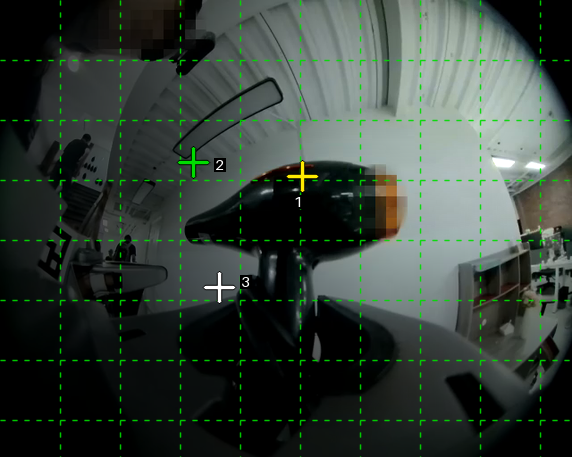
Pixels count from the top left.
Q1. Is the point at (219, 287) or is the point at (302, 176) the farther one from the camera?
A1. The point at (219, 287).

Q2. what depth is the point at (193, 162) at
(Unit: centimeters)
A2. 158.0 cm.

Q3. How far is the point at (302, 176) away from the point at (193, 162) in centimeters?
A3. 221.4 cm.

